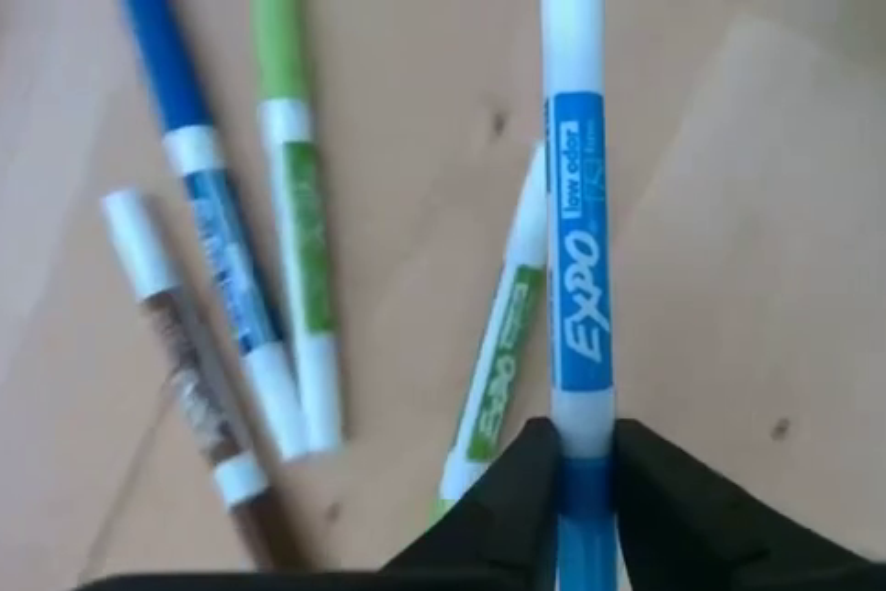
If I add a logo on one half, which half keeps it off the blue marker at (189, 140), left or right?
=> right
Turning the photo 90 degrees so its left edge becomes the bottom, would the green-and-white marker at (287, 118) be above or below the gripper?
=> below
